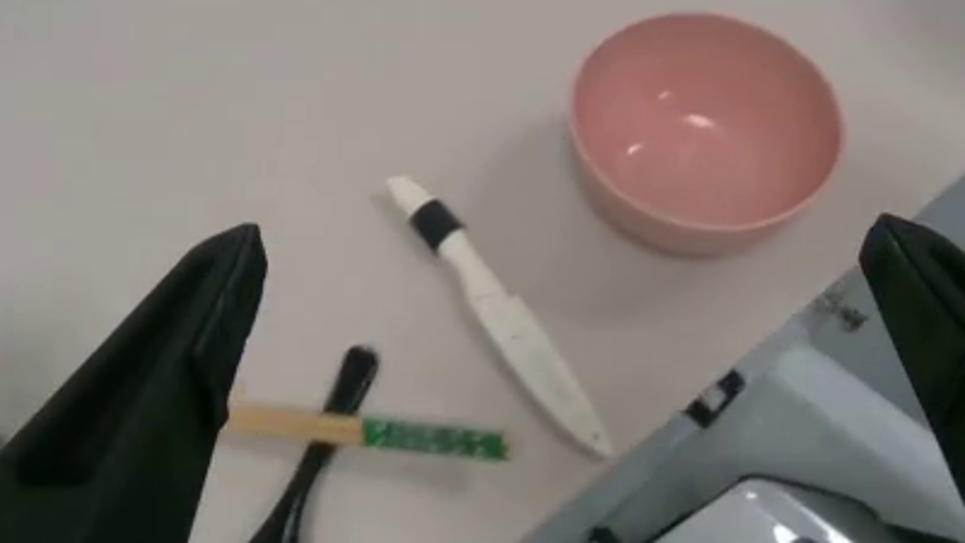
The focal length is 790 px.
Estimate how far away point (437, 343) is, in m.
0.444
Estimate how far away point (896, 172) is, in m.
0.499
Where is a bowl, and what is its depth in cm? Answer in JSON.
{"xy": [703, 126], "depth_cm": 49.7}
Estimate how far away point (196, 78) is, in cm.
53.5
